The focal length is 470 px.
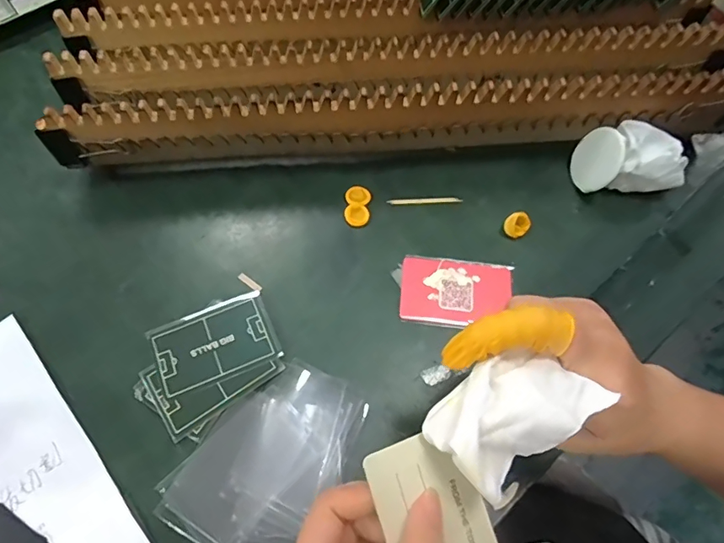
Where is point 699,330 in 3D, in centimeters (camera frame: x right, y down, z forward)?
(81.3, 14.4, 119.0)

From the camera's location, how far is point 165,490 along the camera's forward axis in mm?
302

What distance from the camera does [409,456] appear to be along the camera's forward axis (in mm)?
232

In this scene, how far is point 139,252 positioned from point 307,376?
17.6 cm

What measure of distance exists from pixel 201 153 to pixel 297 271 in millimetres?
135

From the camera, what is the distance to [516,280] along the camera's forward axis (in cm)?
38.9

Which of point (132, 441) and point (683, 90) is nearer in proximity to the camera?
point (132, 441)

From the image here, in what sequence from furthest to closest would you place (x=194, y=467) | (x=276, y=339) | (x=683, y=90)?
(x=683, y=90), (x=276, y=339), (x=194, y=467)

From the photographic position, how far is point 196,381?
1.083 ft

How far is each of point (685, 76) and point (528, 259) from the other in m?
0.184

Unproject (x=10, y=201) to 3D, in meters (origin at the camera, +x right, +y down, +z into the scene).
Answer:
(-0.305, -0.061, 0.394)

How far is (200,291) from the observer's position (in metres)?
0.369

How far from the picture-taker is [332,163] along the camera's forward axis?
1.399 ft

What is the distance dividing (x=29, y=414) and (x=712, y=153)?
610mm

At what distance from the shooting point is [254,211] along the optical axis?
1.331ft

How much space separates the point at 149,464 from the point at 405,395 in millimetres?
179

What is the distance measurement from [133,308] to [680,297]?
1.471 ft

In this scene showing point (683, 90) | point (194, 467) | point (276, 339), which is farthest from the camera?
point (683, 90)

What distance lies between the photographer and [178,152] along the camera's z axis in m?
0.395

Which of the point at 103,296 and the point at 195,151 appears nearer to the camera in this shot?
the point at 103,296

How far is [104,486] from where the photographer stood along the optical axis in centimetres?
30.1

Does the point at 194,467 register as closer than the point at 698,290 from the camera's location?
Yes

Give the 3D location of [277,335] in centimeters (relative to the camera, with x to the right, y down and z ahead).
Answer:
(-6.3, 4.7, 35.0)
